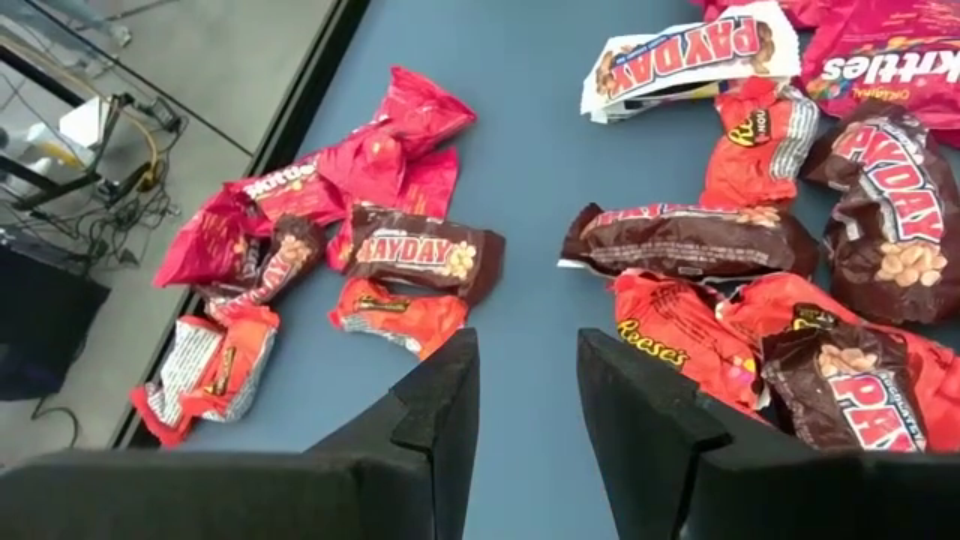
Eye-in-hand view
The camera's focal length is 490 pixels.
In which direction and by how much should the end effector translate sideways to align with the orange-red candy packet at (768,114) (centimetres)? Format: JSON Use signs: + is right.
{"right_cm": 10.7}
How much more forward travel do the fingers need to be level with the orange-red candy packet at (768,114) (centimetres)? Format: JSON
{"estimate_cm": 11.4}
